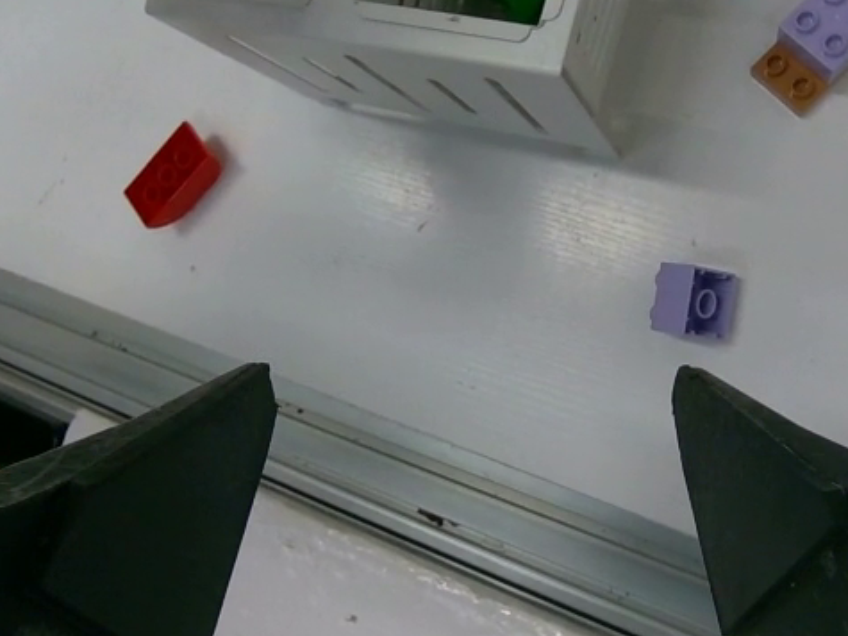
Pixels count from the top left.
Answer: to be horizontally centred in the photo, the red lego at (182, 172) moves right.
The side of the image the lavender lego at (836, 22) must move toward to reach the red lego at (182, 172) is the left.
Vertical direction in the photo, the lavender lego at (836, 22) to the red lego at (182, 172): down.
